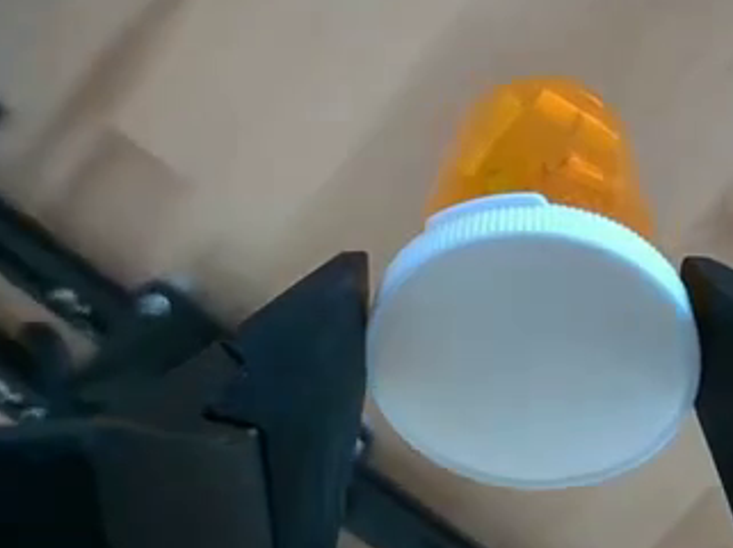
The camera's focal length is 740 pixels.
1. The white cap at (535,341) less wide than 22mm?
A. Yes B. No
B.
